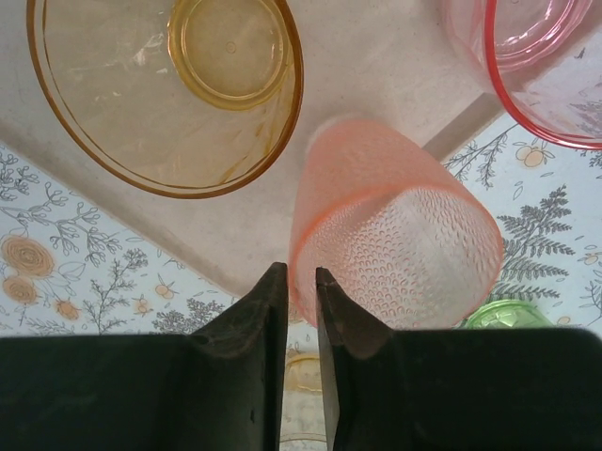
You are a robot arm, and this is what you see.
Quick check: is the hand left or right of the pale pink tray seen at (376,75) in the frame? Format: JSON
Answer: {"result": "left"}
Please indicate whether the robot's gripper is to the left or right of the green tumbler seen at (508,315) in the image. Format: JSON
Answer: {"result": "left"}
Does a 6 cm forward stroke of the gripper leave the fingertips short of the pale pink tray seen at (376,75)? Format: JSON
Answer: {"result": true}
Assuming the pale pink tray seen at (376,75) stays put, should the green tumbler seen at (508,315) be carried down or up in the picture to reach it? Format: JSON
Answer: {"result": "up"}
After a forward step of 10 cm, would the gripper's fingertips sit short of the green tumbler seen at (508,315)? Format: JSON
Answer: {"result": false}
